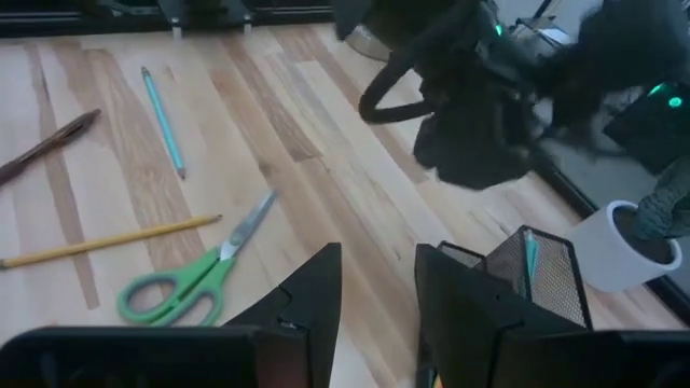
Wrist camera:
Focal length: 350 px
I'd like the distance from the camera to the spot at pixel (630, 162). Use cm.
Approx. 228.7 cm
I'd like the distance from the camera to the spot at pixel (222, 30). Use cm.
Approx. 54.5 cm
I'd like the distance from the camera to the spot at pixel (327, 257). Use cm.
Approx. 9.4 cm
